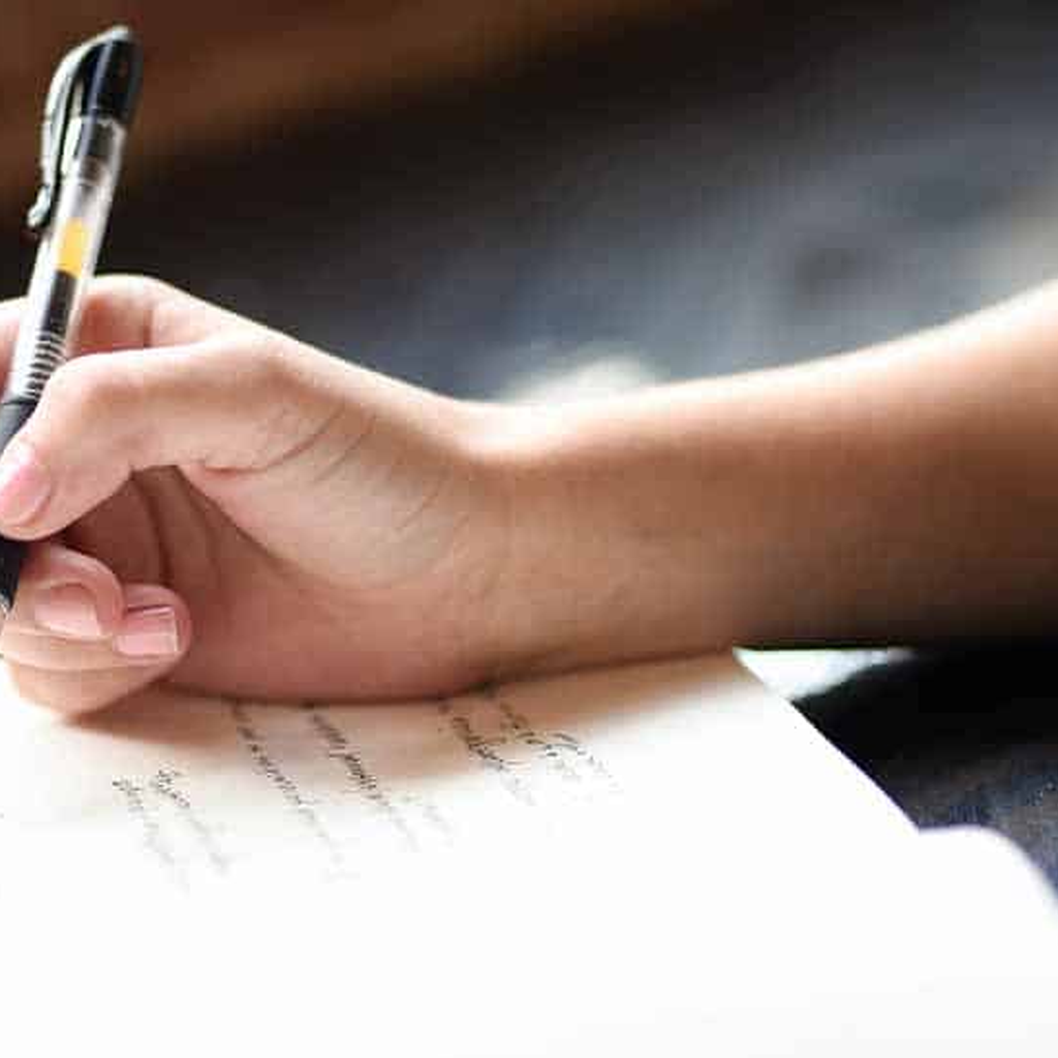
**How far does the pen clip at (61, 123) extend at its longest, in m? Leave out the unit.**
0.045

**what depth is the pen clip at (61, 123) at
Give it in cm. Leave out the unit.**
75.8

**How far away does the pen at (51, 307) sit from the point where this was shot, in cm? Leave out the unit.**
73.3

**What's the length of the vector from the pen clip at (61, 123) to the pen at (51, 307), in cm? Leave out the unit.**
4.7

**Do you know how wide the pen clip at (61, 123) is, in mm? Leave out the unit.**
6

